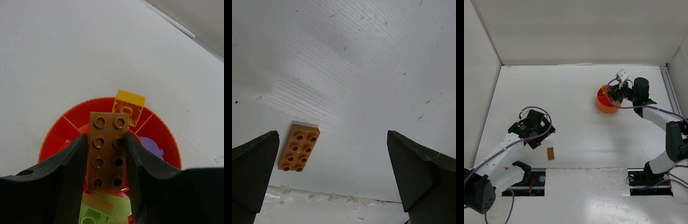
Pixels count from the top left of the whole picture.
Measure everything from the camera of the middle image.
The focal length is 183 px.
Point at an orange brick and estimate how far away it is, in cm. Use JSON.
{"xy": [298, 147], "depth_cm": 20.6}
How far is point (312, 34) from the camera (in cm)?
16.0
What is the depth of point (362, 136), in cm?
25.2
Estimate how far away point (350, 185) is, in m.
0.31
